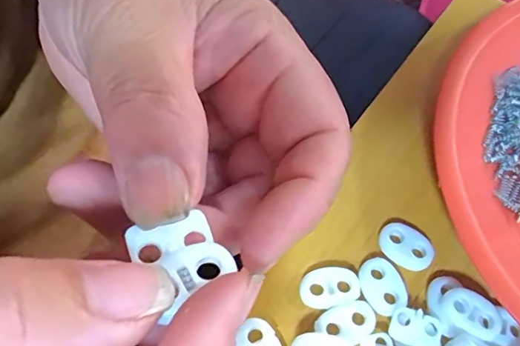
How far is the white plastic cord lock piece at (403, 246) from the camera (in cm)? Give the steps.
Opposite edges: (380, 229), (430, 264)
Real size ≈ 2.4 cm
Size in the image = √((430 − 380)² + (264 − 229)²) = 61 px
Focal length ≈ 480 px
Distance = focal length × real size ÷ size in the image = 480 × 2.4 ÷ 61 = 18.9 cm
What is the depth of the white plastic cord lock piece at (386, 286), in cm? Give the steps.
Opposite edges: (366, 260), (397, 308)
Real size ≈ 2.1 cm
Size in the image = √((397 − 366)² + (308 − 260)²) = 57 px
Distance = focal length × real size ÷ size in the image = 480 × 2.1 ÷ 57 = 17.7 cm
